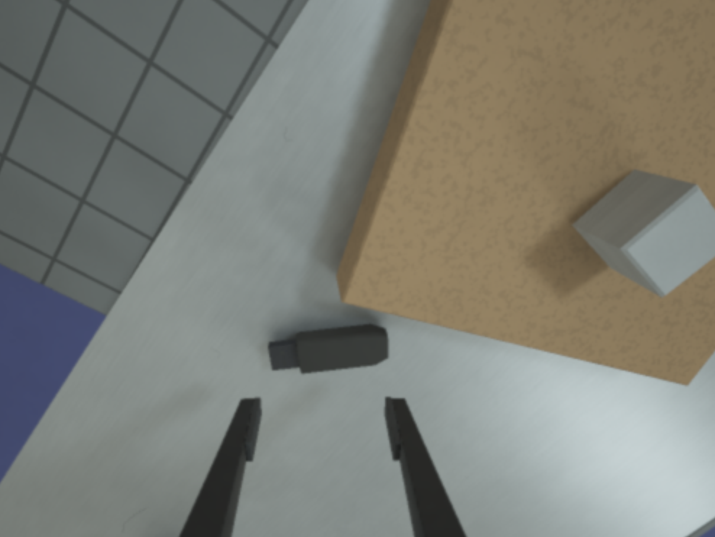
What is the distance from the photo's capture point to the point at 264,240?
157mm

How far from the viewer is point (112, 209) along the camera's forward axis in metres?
0.146

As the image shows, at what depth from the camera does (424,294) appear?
0.149 metres

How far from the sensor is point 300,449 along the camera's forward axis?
0.664 ft

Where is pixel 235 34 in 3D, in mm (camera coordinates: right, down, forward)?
(-39, -75, 130)

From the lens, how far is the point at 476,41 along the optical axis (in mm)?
118

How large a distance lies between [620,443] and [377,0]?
0.241 m

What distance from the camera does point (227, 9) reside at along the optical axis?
12.7 cm

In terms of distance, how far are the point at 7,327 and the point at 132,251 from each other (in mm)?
991

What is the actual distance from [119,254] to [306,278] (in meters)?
0.072

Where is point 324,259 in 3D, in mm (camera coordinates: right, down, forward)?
(-14, -3, 164)

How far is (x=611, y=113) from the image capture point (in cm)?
13.2

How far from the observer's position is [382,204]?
0.133m

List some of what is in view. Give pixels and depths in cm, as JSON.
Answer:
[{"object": "box", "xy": [559, 123], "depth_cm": 13.1}, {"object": "plug", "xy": [330, 349], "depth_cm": 17.0}, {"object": "block", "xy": [654, 230], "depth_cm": 12.2}]
